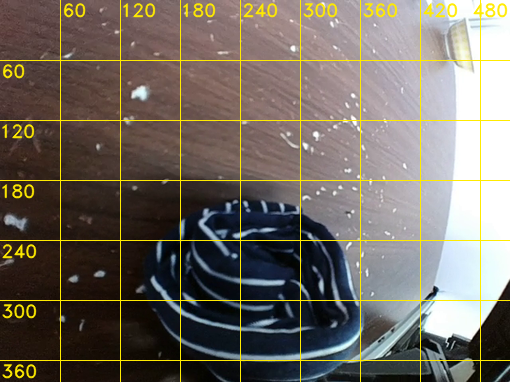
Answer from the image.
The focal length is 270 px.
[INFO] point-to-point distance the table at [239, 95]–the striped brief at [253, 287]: 65 millimeters
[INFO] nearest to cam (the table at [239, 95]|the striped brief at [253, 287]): The striped brief
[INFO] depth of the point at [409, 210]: 247 millimeters
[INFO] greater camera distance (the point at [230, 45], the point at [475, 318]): The point at [475, 318]
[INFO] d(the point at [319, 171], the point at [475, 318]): 640 millimeters
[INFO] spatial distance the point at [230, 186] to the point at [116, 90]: 50 millimeters
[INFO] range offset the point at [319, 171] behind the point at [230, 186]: 35 millimeters
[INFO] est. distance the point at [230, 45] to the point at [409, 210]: 239 millimeters
